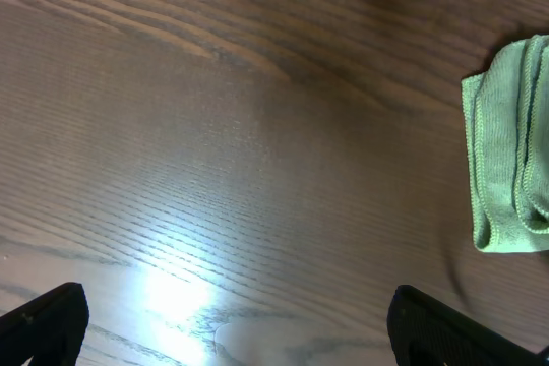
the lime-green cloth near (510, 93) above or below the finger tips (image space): Above.
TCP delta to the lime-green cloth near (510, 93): 7.9 inches right / 1.1 inches up / 6.8 inches forward.
